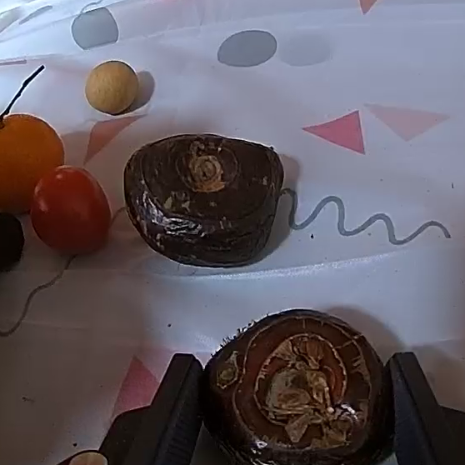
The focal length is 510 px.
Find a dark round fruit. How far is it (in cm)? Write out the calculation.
Position in the image: (296, 395)
Edge pixels: (229, 458), (373, 350)
Size in the image = √((373 - 229)² + (458 - 350)²) = 180 px
True size ≈ 3.9 cm
Distance from the camera = focal length · true size / size in the image = 510 · 3.9 / 180 = 11.1 cm
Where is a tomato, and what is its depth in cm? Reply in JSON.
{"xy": [69, 210], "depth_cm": 15.4}
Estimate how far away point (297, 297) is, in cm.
14.2
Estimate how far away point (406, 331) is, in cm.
13.0
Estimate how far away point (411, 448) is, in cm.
8.9
